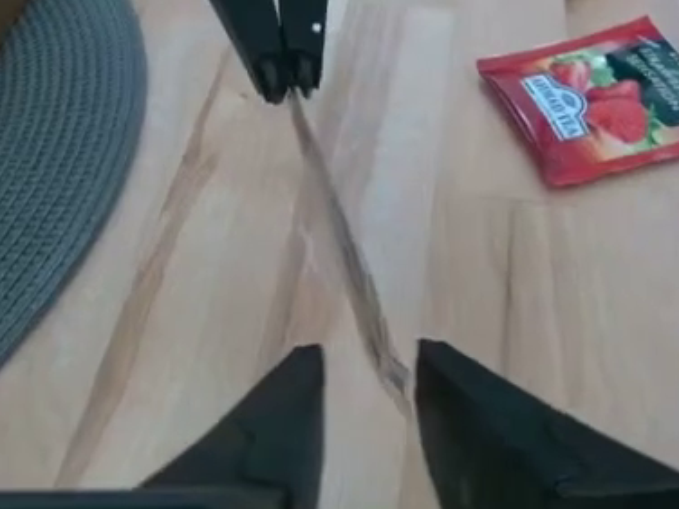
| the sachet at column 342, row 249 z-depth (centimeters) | 19 |
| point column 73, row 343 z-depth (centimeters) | 18 |
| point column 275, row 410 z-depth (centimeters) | 8 |
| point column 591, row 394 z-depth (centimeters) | 16 |
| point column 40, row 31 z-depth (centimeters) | 26 |
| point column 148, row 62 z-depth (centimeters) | 24 |
